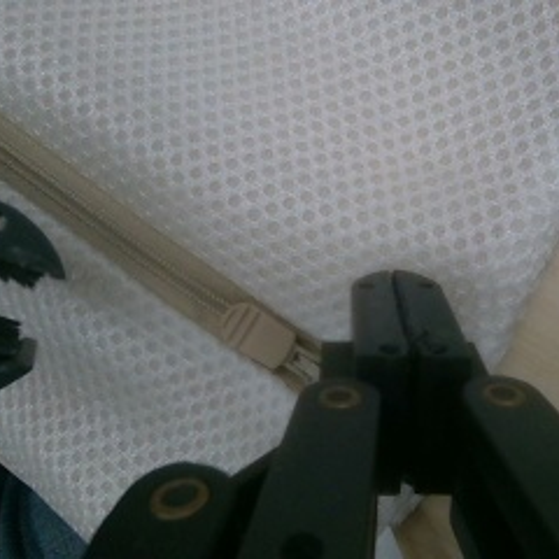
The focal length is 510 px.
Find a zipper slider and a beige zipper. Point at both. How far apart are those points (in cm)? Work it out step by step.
Zipper slider: at (262, 338), depth: about 11.5 cm
Beige zipper: at (87, 234), depth: about 13.0 cm
Gap across the image: about 5.4 cm
Depth gap = 13.0 - 11.5 = 1.5 cm
Distance = sqrt(gap across the image^2 + depth gap^2) = sqrt(5.4^2 + 1.5^2) = 5.6 cm
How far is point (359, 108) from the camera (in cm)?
11.5
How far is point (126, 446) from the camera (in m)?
0.125
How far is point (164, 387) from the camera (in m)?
0.123
